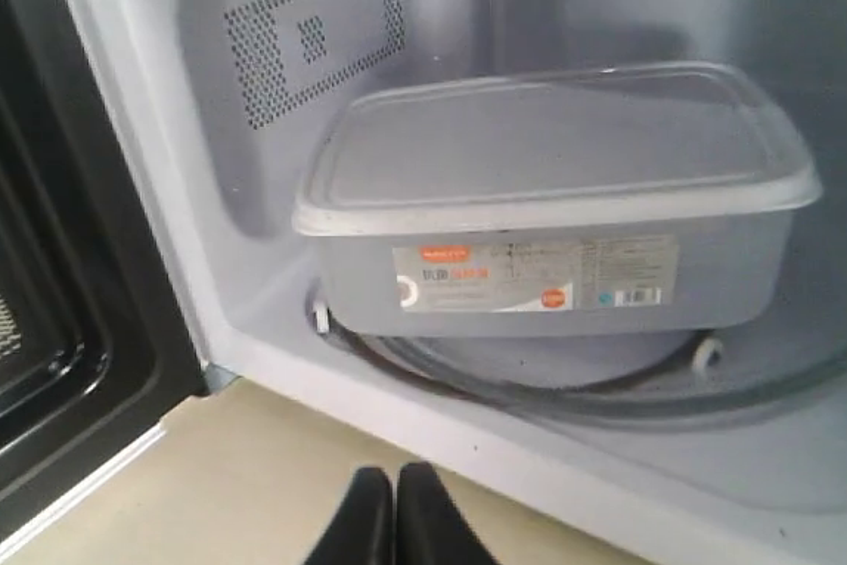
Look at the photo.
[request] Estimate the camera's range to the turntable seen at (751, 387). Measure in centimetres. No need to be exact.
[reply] Looks like 27 centimetres.
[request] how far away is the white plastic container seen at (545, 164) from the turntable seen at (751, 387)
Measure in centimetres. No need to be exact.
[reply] Approximately 11 centimetres.
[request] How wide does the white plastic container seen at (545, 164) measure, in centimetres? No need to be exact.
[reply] Close to 18 centimetres.
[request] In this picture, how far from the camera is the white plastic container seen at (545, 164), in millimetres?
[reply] The camera is 275 millimetres from the white plastic container seen at (545, 164).
